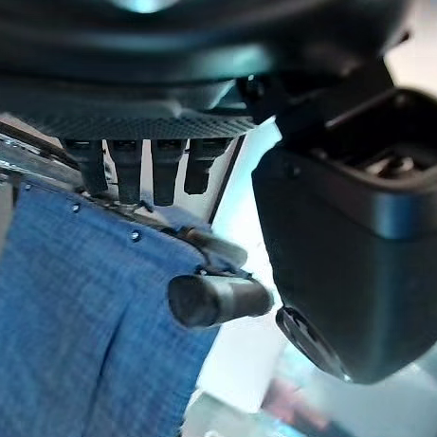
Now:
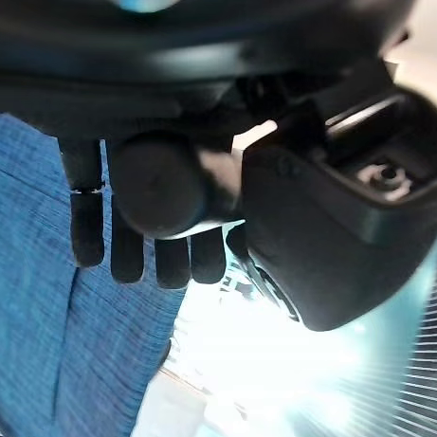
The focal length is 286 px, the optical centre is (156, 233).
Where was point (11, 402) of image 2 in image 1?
out of view
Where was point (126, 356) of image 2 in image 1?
[147, 427]
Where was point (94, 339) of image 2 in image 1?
[120, 409]
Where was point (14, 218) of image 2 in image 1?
[59, 295]
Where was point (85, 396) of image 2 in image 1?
out of view
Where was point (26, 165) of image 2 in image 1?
[75, 253]
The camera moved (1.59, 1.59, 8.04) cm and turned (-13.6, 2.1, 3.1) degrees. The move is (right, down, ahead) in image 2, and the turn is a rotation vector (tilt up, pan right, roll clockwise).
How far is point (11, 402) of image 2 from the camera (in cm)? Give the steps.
Same point in image 1: out of view, so can't triangulate
Estimated depth ≈ 38.9 cm
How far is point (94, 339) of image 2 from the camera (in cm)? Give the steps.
Same point in image 1: (120, 409)
Lens distortion: small
With the camera's turn undone = (120, 409) rotated by (13.6, -2.1, -3.1) degrees = (121, 328)
Disparity in x = 121 - 94 = 27 px
Pixels from centre = 121 - 156 = -35 px
Depth = (focal length × move right - pixels from centre × move ahead) / disparity = (286 × 1.59 - (-35) × 8.04) / 27 = (454.74 - (-281.4)) / 27 = 736.14 / 27 = 27.3 cm
